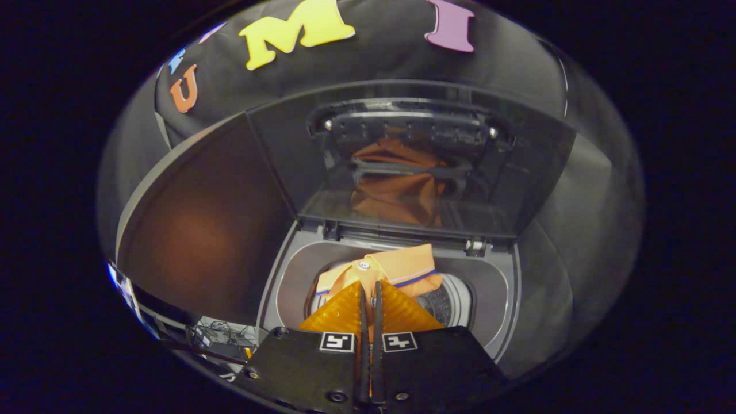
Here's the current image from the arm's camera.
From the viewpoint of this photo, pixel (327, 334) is 0.067 m away.
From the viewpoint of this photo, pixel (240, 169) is 0.224 m away.
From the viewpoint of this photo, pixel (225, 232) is 0.208 m away.
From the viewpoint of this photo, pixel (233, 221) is 0.220 m away.
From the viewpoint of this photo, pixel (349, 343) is 0.062 m away.
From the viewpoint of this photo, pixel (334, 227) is 0.256 m away.
